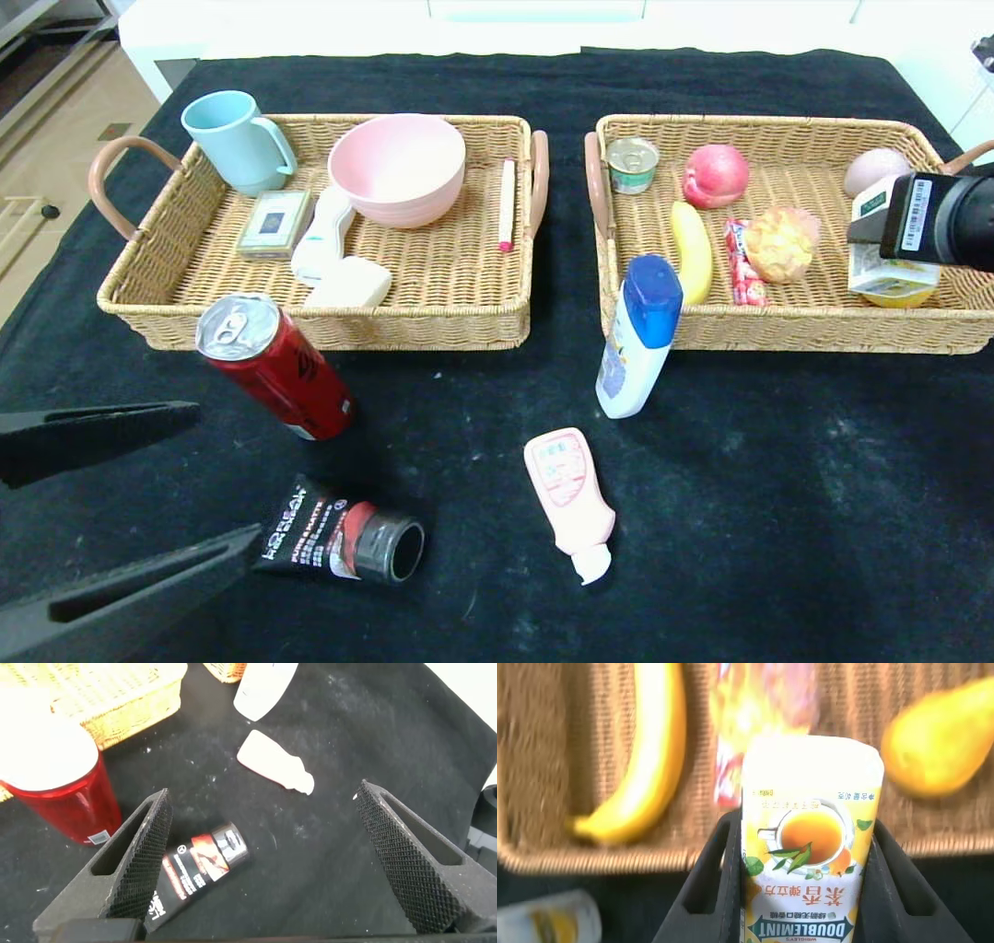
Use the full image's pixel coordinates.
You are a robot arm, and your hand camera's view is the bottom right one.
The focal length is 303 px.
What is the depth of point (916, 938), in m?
0.069
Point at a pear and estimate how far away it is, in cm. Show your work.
Pixel: (943, 742)
Endpoints: (921, 698), (984, 761)
Size in pixels = sqrt((984 - 921)^2 + (761 - 698)^2) = 89 px
Actual size: about 5.6 cm
Distance from the camera = focal length * actual size / size in pixels = 303 * 5.6 / 89 = 19.1 cm
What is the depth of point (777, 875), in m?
0.094
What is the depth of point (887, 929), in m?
0.079
